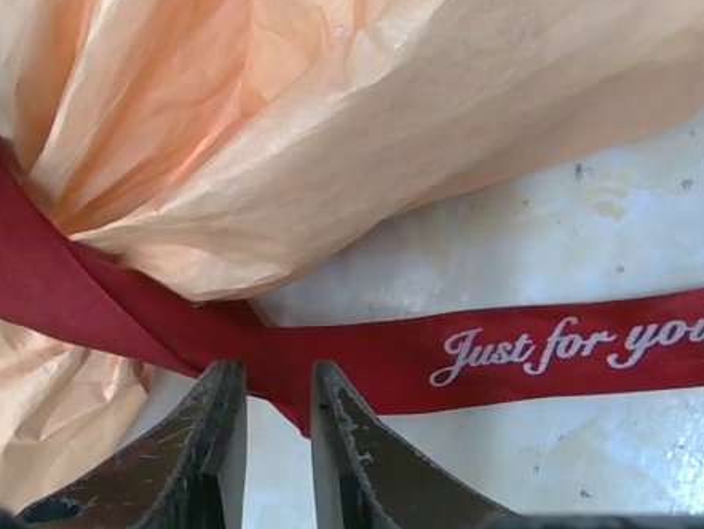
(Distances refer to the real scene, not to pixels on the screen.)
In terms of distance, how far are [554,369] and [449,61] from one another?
95 mm

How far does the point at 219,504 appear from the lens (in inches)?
3.96

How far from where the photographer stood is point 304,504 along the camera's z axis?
0.194 meters

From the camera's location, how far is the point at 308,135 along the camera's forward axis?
4.68 inches

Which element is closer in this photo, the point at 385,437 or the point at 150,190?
the point at 385,437

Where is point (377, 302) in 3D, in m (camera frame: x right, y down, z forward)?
(0.007, 0.011, 0.193)

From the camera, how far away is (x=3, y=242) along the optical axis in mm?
145

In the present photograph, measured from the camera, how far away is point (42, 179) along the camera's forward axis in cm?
14.8

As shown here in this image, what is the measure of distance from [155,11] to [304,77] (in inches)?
1.95

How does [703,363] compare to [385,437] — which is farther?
[703,363]

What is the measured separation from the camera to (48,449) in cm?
16.4

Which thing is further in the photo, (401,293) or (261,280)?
(401,293)

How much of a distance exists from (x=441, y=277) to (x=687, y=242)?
0.060 meters

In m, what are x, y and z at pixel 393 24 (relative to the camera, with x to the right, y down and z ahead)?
(0.006, -0.037, 0.109)

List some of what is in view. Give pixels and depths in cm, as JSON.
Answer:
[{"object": "dark red ribbon", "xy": [573, 347], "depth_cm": 17.6}]

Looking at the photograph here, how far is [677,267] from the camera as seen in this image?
176mm

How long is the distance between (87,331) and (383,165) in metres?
0.074

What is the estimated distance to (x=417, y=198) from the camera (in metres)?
0.150
